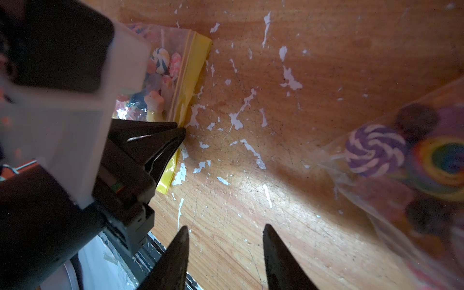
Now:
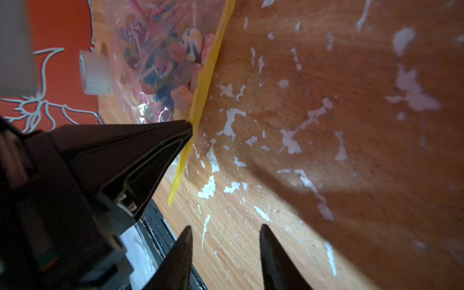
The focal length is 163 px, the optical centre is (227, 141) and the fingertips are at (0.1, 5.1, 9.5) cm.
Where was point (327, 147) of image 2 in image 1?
[256, 120]
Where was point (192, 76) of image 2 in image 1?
[162, 85]
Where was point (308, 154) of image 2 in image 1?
[247, 127]
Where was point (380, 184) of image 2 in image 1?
[285, 135]
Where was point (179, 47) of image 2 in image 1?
[150, 62]
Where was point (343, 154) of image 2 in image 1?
[265, 122]
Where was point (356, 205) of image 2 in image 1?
[275, 153]
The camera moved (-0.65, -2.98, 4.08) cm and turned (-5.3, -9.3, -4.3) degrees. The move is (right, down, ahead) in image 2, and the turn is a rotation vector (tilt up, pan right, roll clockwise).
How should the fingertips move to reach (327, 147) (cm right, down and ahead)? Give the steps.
Same point in image 1: (256, 120)
Lens distortion: small, but non-square pixels can throw off triangulation
Depth ≈ 9.0 cm
Right of the camera = (x - centre x) * depth / focal length = (327 - 227) * 9.0 / 163 = 5.5 cm
Down from the camera = (y - centre y) * depth / focal length = (147 - 141) * 9.0 / 163 = 0.3 cm
From the fingertips = (right, down, depth) - fingertips = (5.5, 0.3, 9.0) - (0.1, 5.1, 9.5) = (5.4, -4.8, -0.5) cm
Between the fingers? no
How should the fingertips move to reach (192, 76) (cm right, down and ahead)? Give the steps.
Same point in image 1: (162, 85)
Lens distortion: small
Corrected for the turn = (162, 85) rotated by (5.3, 9.3, 4.3) degrees = (194, 67)
Parallax in y = 67 - 76 = -9 px, too small to triangulate
Depth ≈ 14.9 cm
Right of the camera ≈ -3.2 cm
Down from the camera ≈ -5.5 cm
From the fingertips = (right, down, depth) - fingertips = (-3.2, -5.5, 14.9) - (0.1, 5.1, 9.5) = (-3.3, -10.6, 5.4) cm
Between the fingers? no
